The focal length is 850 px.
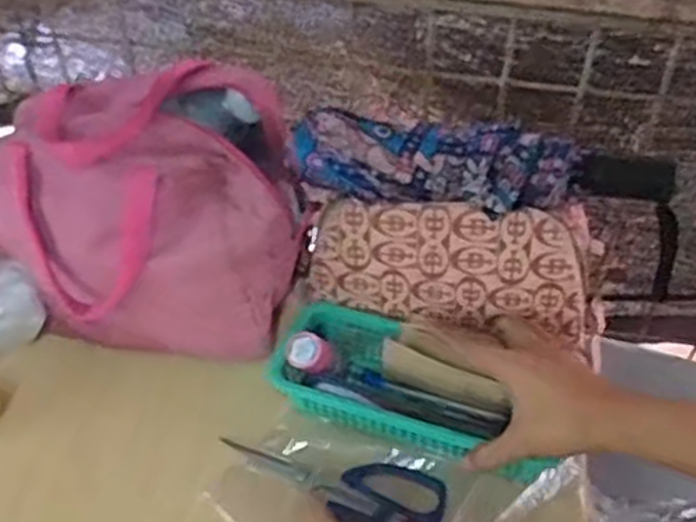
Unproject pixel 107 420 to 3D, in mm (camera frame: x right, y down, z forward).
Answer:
(-195, 130, 697)

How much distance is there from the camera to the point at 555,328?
0.685 meters

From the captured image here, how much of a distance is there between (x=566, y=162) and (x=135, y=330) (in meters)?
0.361

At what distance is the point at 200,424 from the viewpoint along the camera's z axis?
69.2 centimetres

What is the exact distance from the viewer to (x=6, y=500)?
66.2 centimetres

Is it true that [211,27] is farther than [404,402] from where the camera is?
Yes

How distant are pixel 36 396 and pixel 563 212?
456 millimetres

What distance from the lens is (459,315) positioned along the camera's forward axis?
69.0 cm

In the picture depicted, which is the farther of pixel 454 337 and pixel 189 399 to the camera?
pixel 189 399

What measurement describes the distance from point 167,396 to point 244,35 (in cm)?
52.7

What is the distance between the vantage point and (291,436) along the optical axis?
2.249ft

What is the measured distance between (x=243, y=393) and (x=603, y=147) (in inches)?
20.25

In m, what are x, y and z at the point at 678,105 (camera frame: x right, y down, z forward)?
(0.358, -0.168, 0.916)

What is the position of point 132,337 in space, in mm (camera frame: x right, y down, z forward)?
(-175, 63, 702)

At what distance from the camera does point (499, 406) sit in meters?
0.660

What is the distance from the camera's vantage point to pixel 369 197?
62.2cm

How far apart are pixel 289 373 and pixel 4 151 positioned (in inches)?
11.03

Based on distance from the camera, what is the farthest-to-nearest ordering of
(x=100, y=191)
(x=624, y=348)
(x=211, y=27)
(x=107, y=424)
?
(x=211, y=27) → (x=624, y=348) → (x=107, y=424) → (x=100, y=191)

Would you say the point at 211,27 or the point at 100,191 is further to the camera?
the point at 211,27

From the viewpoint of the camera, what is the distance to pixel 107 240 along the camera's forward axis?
25.38 inches

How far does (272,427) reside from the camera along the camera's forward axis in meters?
0.692

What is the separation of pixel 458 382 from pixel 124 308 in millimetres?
268

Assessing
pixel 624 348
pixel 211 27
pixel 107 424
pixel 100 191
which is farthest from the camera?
pixel 211 27
